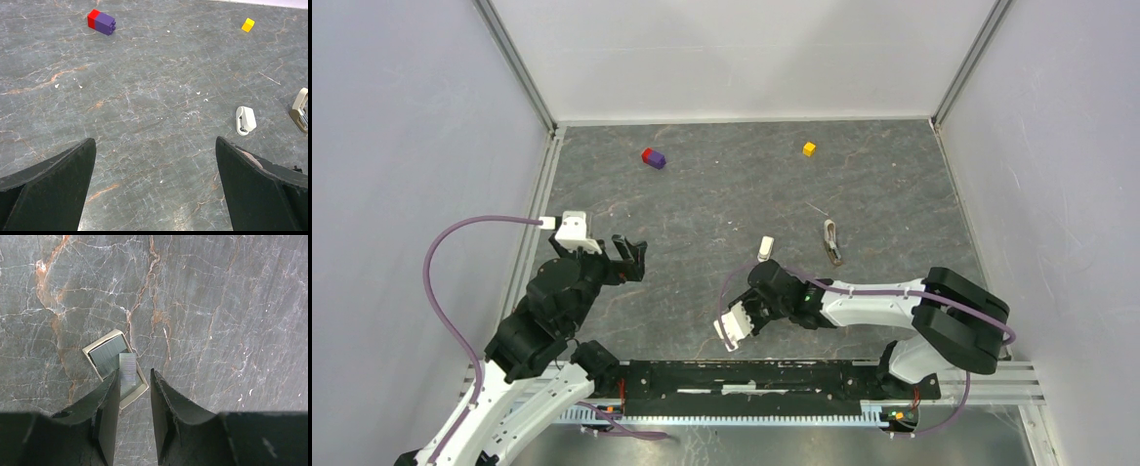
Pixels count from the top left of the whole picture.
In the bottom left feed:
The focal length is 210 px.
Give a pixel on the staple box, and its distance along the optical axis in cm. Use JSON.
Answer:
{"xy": [102, 339], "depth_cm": 14.2}

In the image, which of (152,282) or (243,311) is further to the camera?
(243,311)

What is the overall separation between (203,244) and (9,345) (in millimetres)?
169

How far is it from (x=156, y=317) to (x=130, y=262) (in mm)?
48

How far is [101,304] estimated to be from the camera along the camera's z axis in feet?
0.468

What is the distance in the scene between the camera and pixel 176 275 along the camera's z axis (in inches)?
6.87

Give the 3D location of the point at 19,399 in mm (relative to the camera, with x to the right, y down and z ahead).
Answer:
(-87, 32, 127)

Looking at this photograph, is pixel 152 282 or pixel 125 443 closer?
pixel 152 282

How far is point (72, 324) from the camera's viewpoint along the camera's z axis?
0.134 m

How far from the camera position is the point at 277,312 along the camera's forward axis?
292mm

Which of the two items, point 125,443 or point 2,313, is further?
point 125,443

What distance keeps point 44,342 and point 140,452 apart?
0.148 m

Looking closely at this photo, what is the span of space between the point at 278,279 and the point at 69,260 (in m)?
0.254

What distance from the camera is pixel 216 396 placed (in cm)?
26.4

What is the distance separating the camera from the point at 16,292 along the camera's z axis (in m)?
0.111

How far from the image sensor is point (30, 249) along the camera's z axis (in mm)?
109

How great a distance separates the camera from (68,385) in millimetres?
145

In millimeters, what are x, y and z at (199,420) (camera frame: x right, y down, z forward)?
(15, 23, 68)
